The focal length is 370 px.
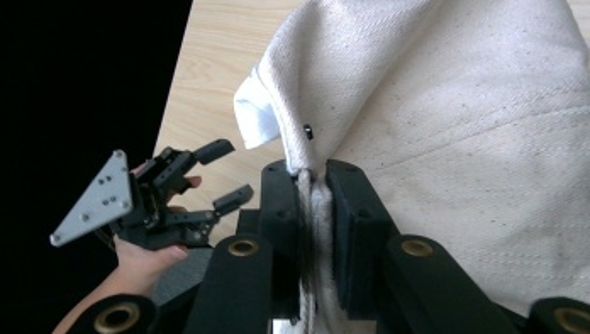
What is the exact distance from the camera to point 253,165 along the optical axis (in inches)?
19.93

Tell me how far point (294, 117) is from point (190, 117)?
20.18 inches

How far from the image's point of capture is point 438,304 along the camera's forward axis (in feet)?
0.196

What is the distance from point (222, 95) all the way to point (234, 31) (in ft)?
0.320

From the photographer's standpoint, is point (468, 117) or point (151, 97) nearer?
point (468, 117)

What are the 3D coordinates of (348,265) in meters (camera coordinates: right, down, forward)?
(0.012, 0.022, 0.083)

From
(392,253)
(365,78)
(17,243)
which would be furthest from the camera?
(17,243)

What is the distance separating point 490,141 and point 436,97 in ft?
0.104

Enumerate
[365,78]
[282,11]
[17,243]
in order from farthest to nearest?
1. [17,243]
2. [282,11]
3. [365,78]

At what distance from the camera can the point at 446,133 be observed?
0.177 metres

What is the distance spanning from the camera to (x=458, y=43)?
177mm

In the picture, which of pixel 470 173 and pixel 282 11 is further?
pixel 282 11

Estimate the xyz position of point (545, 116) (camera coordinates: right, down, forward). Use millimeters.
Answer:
(110, -22, 167)

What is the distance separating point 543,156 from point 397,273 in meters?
0.136

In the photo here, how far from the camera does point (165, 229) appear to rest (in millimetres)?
350

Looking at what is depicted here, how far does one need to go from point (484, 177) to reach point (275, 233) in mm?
129

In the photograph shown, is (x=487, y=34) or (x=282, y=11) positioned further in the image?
(x=282, y=11)

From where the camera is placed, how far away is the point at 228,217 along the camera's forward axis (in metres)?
0.524

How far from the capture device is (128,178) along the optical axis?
0.328m

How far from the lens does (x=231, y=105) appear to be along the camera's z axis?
1.800 ft

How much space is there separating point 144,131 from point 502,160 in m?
1.105

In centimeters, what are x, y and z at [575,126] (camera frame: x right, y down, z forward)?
(11.9, -1.7, 16.1)

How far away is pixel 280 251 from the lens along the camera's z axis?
8.3 centimetres
